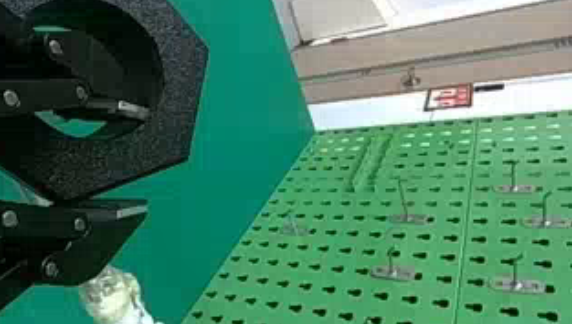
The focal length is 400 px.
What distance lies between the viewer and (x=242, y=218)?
37.62 inches

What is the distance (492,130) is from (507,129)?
3.4cm

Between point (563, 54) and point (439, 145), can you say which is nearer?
point (439, 145)

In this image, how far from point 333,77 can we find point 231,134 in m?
1.18

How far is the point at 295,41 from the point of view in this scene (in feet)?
9.79

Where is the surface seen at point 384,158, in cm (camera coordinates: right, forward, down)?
(26.0, 102.8, -1.0)

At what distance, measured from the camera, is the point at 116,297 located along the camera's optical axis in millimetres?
325

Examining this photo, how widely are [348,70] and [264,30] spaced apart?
1079 millimetres

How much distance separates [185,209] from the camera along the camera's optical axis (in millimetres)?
808

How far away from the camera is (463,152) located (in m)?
0.95

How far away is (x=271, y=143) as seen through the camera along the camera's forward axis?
3.535 ft

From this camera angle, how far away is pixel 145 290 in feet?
2.36

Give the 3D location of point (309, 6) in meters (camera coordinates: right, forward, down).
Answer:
(0.176, 2.865, -1.136)

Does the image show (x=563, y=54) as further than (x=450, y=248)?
Yes

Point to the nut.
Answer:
[178,72]

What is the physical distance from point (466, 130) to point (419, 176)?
0.23 meters

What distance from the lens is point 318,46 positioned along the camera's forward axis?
2263 millimetres
